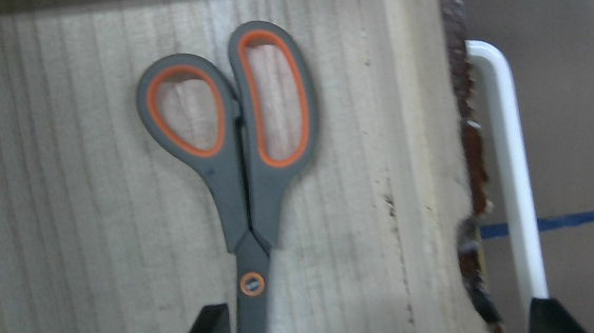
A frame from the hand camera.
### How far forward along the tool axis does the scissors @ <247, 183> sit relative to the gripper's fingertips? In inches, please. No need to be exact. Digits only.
3

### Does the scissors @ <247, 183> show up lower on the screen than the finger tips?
no

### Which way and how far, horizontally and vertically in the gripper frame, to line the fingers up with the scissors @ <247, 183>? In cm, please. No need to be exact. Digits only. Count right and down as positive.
-5, -3

